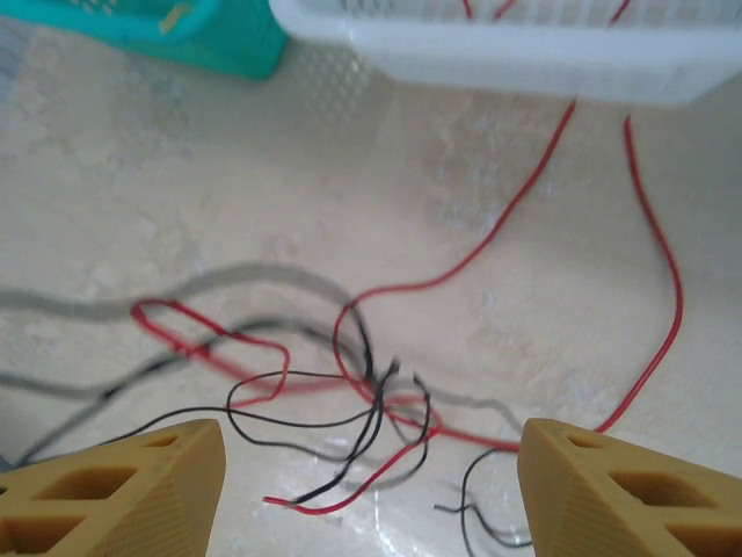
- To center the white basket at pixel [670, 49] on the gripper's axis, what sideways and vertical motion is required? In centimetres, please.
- You'd move 11.3 centimetres to the right and 7.2 centimetres up.
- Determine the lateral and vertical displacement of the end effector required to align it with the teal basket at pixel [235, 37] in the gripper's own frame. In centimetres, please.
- The in-plane displacement from the gripper axis to the teal basket at pixel [235, 37] amounts to 9.3 centimetres to the left and 7.8 centimetres up.
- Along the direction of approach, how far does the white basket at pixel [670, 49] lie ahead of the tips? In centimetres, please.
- 12.5 centimetres in the pointing direction.
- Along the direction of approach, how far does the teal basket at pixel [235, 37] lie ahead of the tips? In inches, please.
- 10.8 inches from the fingertips.
